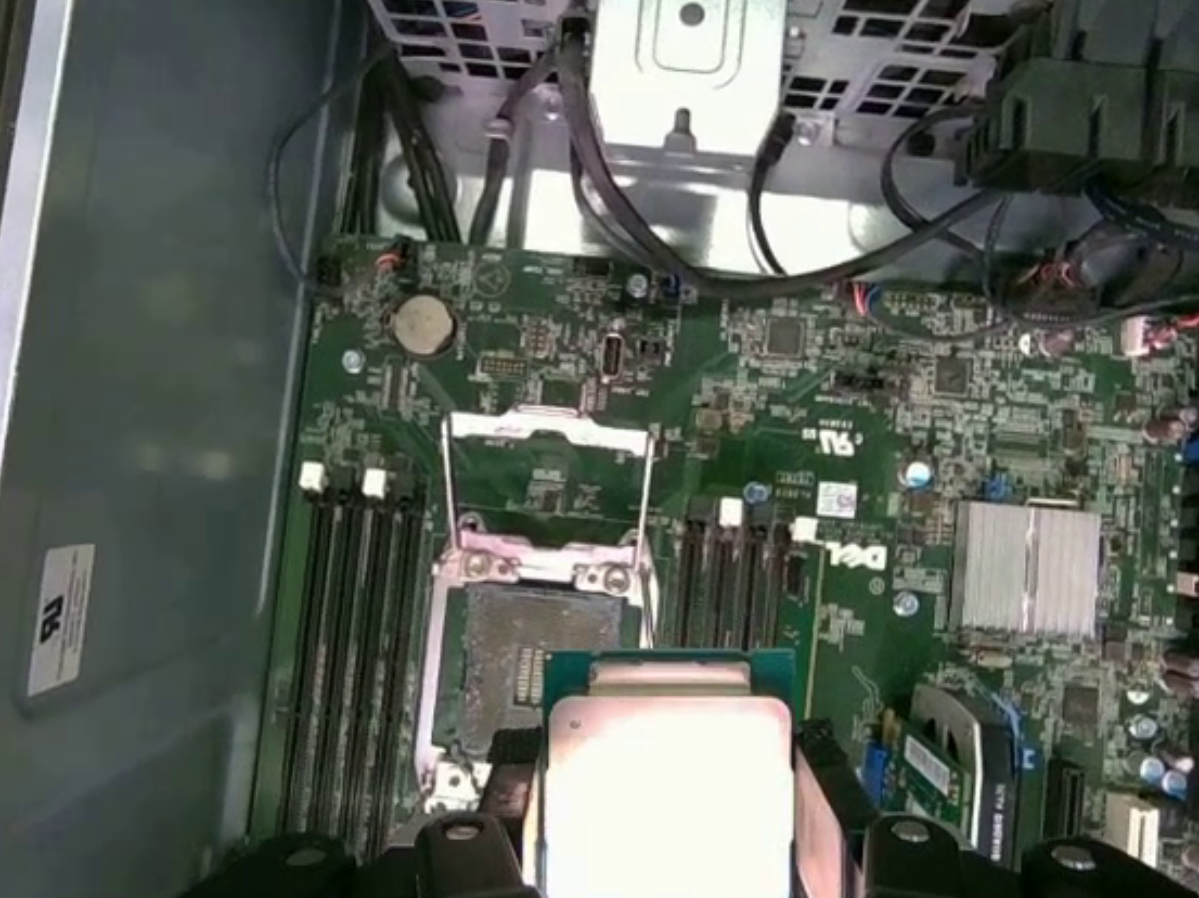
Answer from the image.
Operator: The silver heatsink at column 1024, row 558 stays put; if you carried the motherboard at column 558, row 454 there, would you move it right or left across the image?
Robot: right
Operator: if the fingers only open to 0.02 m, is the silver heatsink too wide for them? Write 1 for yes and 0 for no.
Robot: 1
